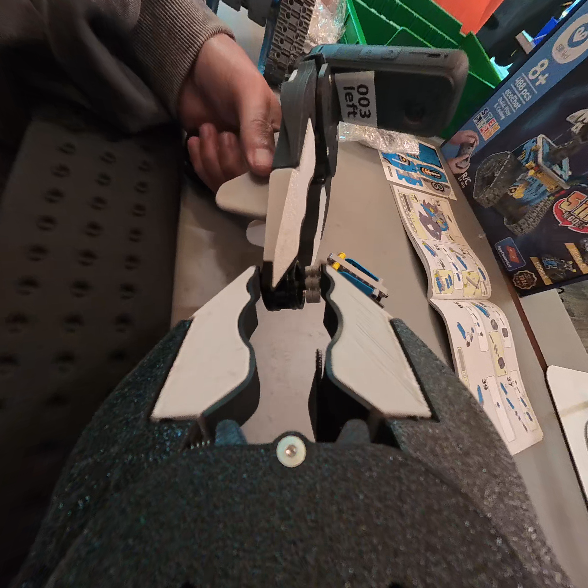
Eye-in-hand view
Q: Find the depth of pixel (346, 177).
A: Around 13.2 inches.
Q: Find the depth of pixel (480, 145).
A: Around 16.8 inches.
Q: Find the depth of pixel (235, 363).
A: Around 3.0 inches.
